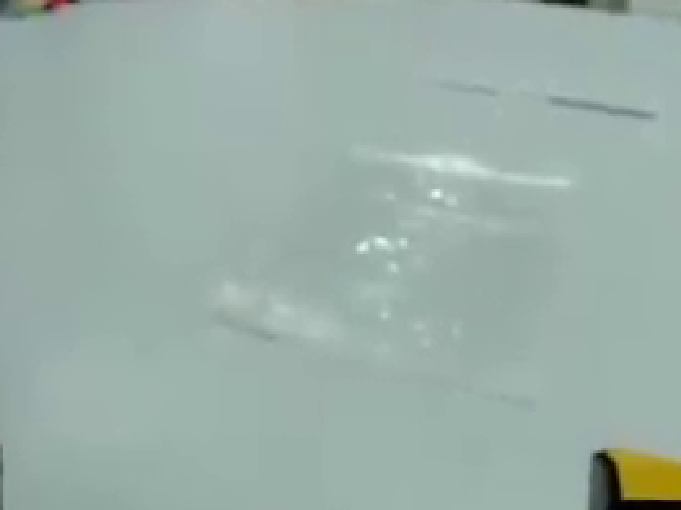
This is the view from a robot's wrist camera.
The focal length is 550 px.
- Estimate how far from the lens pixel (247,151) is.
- Close to 395 mm.
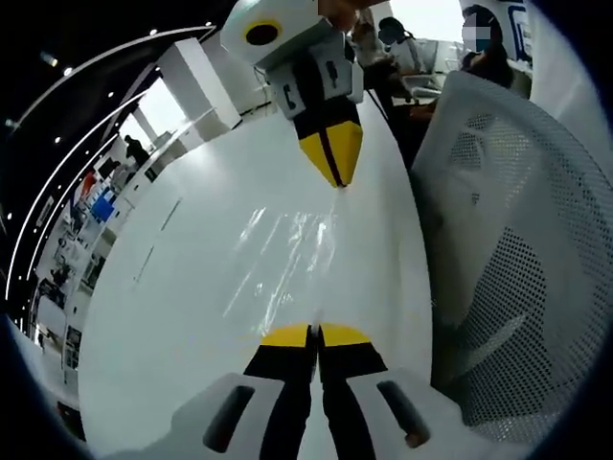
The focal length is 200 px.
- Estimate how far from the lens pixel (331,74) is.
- Close to 122 mm.
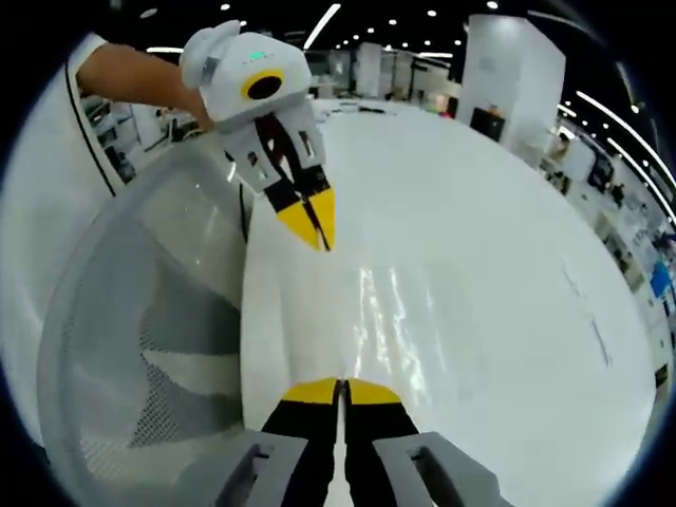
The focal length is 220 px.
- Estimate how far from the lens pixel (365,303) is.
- Close to 241 mm.
